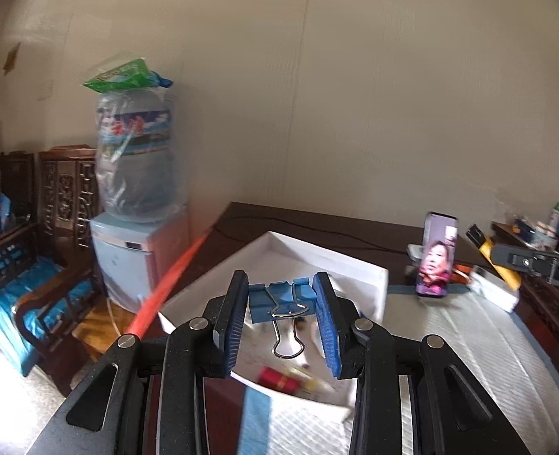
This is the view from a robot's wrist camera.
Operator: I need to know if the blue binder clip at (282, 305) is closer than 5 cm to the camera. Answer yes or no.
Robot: No.
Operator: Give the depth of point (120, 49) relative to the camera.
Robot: 59.4 cm.
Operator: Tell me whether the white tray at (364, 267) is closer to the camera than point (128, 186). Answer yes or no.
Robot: Yes.
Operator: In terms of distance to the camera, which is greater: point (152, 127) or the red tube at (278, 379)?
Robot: Point (152, 127).
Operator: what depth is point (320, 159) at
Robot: 73.4 cm.
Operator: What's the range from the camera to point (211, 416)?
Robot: 18.5 cm.
